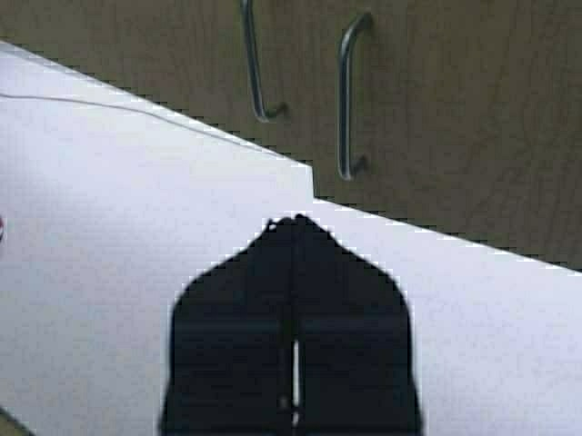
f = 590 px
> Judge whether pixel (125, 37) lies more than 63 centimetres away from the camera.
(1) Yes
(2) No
(2) No
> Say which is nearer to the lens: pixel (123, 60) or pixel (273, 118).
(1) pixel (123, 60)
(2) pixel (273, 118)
(2) pixel (273, 118)
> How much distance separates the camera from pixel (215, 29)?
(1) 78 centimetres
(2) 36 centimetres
(2) 36 centimetres
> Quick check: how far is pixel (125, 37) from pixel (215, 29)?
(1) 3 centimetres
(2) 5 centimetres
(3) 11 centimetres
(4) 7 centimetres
(3) 11 centimetres
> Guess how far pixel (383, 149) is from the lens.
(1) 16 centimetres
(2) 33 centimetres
(2) 33 centimetres
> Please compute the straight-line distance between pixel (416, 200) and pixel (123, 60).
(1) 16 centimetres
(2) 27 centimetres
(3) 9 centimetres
(2) 27 centimetres
